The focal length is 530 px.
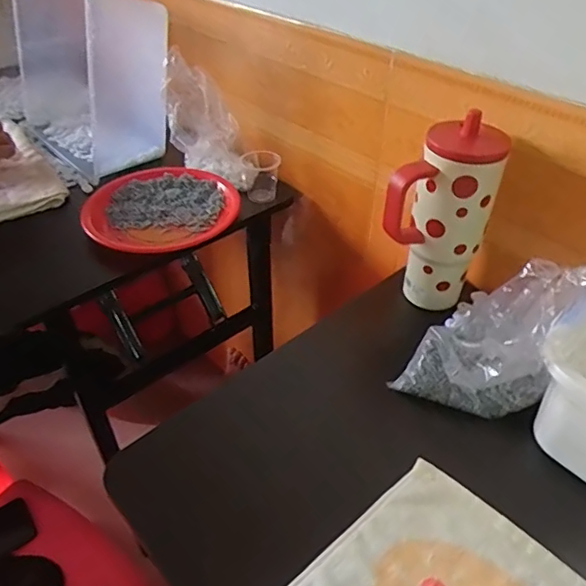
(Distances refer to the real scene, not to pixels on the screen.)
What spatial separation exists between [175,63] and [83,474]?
1057mm

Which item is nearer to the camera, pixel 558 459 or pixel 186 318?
pixel 558 459

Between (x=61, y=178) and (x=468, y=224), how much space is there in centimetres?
70.0

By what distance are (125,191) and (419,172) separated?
518mm

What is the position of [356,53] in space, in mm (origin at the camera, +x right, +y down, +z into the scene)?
(85, -320, 703)

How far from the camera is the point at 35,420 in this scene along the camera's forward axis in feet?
4.419

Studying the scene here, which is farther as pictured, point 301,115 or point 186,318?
point 186,318

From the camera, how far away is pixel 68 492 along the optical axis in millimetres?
1373

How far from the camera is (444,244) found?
591 millimetres

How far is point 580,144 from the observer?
20.74 inches

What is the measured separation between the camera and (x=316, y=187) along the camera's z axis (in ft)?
2.899

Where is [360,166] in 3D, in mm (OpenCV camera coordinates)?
(101, -191, 794)

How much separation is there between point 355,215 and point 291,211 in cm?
102.8

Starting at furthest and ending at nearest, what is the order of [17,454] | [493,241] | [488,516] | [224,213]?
[17,454] > [224,213] > [493,241] > [488,516]

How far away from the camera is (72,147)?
1046 mm

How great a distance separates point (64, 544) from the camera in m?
0.907

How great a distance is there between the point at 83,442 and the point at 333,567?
1.132m

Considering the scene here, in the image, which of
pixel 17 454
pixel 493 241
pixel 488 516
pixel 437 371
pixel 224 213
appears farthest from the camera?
pixel 17 454

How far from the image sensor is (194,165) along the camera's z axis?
0.973 m

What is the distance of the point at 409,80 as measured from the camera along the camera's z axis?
2.196ft

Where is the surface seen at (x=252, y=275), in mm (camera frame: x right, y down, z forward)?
(-76, -33, 995)

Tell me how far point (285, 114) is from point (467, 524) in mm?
780

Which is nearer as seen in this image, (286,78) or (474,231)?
(474,231)
